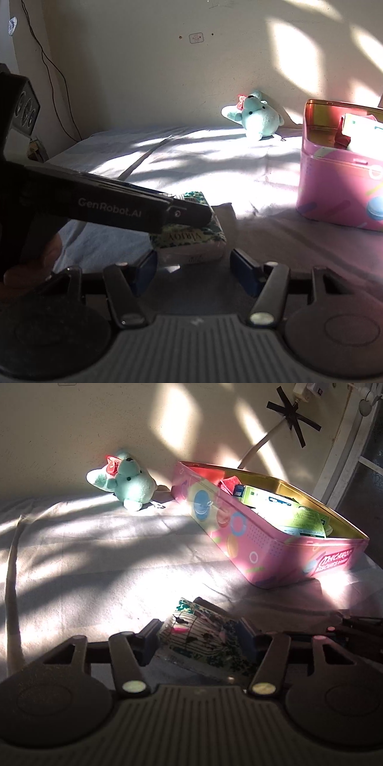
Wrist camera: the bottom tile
Going straight from the cream painted wall near (56, 436) to the pale wrinkled bedsheet near (86, 560) covers 24.9 centimeters.
Going straight from the pink printed biscuit tin near (278, 548) to the teal plush toy near (129, 478) covers 24.0 centimeters.
Going straight from point (33, 474) to point (109, 529) covers 20.9 centimeters.
Going straight from point (24, 632) to point (156, 454) covers 36.9 centimeters.
Going straight from point (303, 730) to point (372, 533) covers 75.5 centimeters.
Looking through the camera, the pale wrinkled bedsheet near (86, 560) is about 21.0 centimeters away.
Seen from the camera, the teal plush toy near (129, 478) lies at a depth of 30.6 centimeters.
